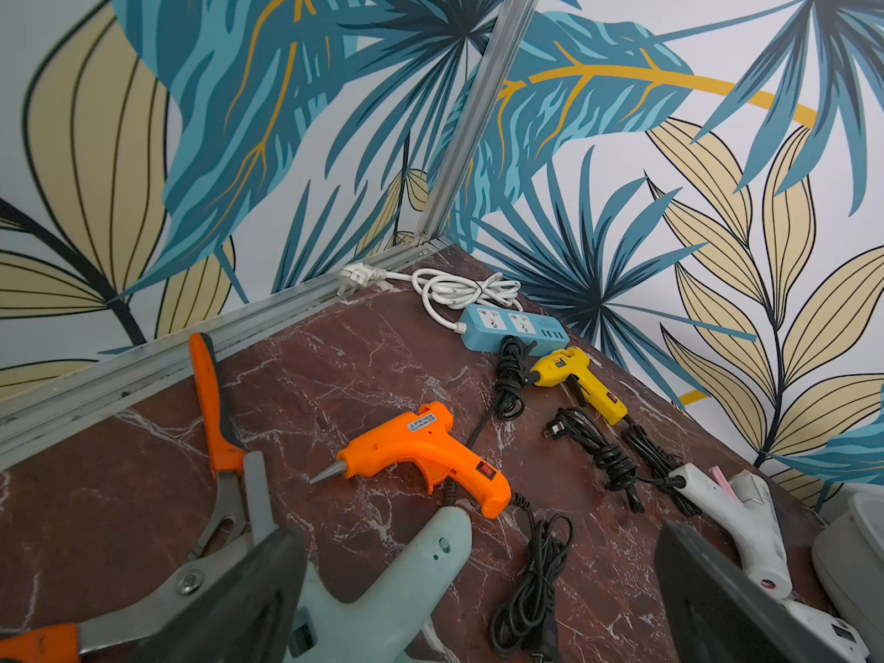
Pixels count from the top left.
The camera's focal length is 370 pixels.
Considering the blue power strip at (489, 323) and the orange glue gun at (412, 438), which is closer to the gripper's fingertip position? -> The orange glue gun
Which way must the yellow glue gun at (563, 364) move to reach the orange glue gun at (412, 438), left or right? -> Left
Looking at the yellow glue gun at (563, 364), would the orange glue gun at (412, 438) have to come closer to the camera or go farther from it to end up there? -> Farther
